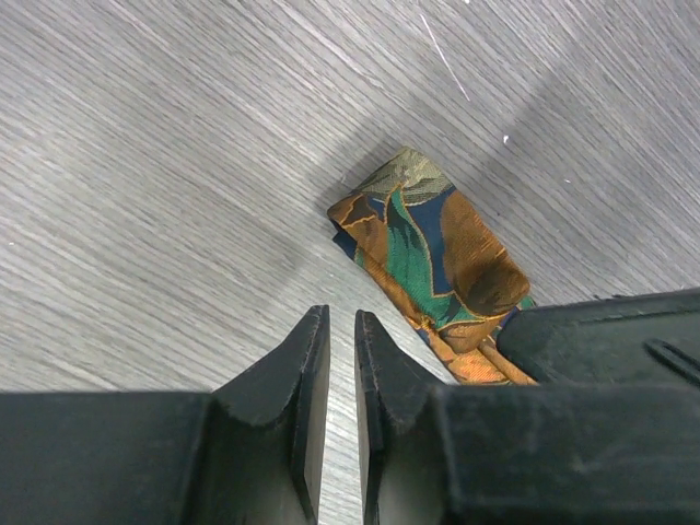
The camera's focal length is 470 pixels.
Between the spot at (x=194, y=59) and the spot at (x=650, y=132), the object deeper in the scene is the spot at (x=650, y=132).
The depth of the spot at (x=443, y=282) is 5.9 in.
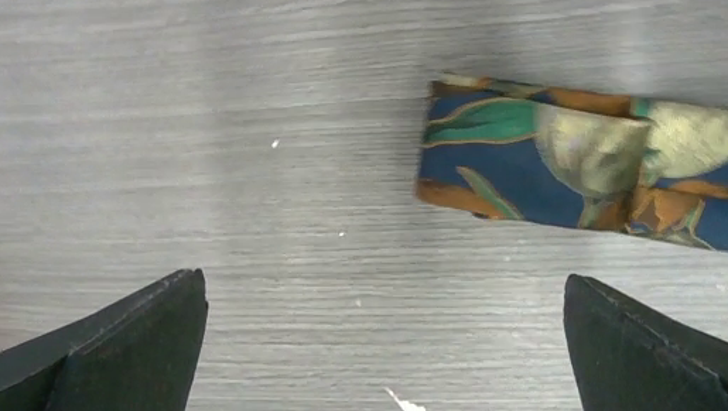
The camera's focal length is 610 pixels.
The depth of the spot at (x=62, y=197) is 10.8 in.
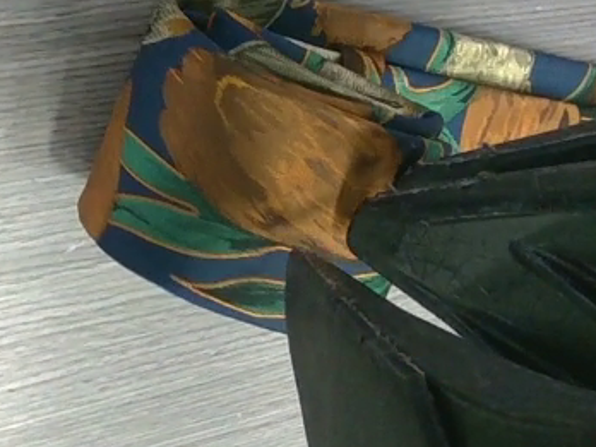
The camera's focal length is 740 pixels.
The depth of the spot at (x=81, y=64) is 6.9 in.
